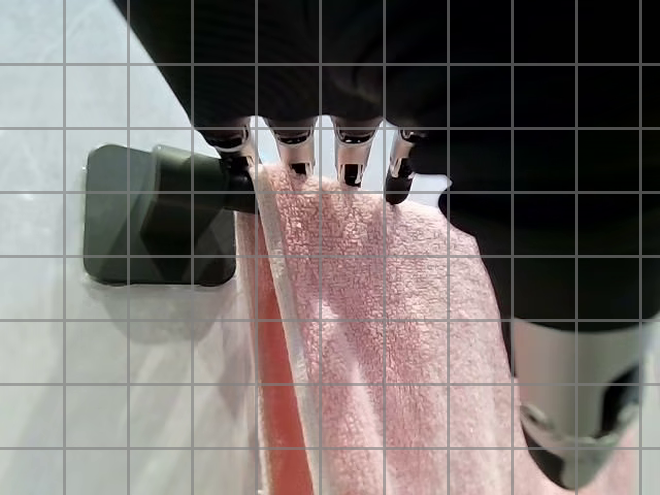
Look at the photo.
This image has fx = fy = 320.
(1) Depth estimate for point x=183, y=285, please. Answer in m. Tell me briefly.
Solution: Approximately 0.165 m.
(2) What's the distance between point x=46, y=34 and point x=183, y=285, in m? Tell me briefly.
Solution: About 0.135 m, straight-line.
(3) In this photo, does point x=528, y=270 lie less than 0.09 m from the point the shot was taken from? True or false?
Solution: true
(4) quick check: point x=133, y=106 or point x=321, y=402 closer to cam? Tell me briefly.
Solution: point x=321, y=402
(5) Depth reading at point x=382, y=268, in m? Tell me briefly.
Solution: Approximately 0.161 m.
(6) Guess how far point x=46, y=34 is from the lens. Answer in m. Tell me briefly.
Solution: Around 0.151 m.
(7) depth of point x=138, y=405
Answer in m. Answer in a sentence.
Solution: I'd say 0.147 m.
